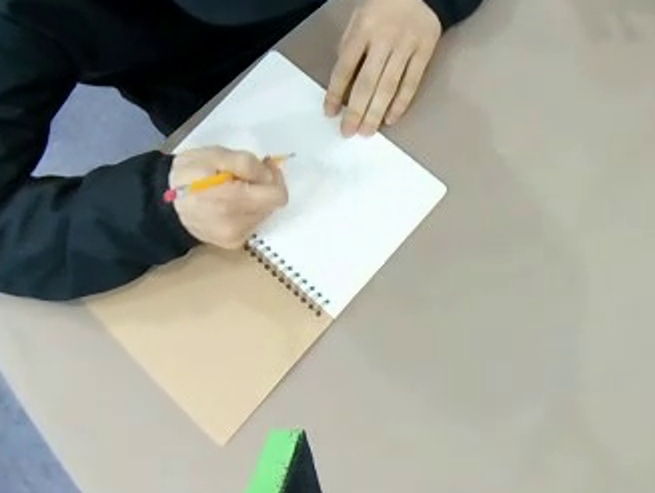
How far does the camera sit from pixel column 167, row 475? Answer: 57.7 cm
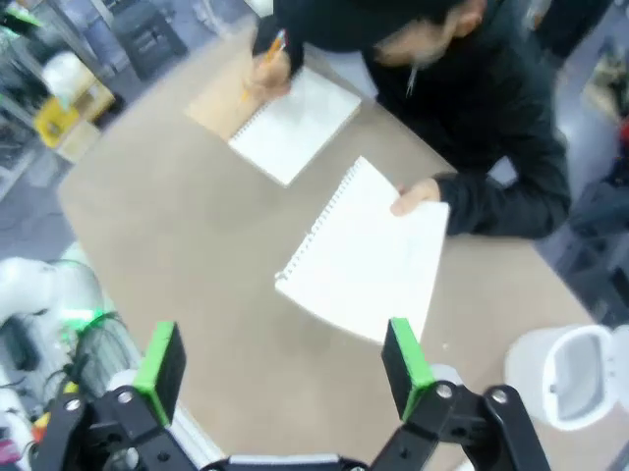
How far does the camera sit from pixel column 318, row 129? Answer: 60.0 cm
